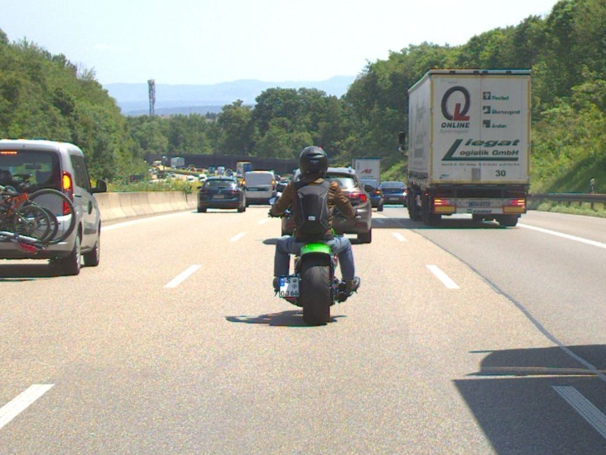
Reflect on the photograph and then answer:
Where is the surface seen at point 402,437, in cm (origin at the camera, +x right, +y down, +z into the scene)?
(55, 115, 1216)

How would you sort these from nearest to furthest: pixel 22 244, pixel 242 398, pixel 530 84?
pixel 242 398
pixel 22 244
pixel 530 84

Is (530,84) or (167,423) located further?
(530,84)

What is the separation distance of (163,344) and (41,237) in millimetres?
10021

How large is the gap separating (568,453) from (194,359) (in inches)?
229

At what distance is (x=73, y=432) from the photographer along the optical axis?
40.5 ft

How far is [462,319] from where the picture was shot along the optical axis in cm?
2121

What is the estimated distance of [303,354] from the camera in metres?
17.3

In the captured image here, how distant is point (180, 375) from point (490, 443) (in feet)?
13.8

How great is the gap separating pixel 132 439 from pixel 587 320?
945 cm

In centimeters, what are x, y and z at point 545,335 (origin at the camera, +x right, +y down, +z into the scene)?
(215, 95, 1942)

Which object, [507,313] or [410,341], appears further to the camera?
[507,313]

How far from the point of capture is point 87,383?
1501 cm

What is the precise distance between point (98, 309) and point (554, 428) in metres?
10.9

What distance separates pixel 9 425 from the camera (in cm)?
1271

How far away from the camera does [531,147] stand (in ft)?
179

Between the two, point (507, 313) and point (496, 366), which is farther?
point (507, 313)

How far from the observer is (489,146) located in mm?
54605

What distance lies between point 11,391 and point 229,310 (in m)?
8.08

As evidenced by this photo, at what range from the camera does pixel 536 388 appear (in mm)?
14763

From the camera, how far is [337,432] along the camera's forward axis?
12.5 metres

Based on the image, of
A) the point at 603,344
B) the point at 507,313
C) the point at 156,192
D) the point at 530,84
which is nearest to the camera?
the point at 603,344

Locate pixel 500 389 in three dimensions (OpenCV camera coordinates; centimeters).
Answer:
(133, 108, 1469)
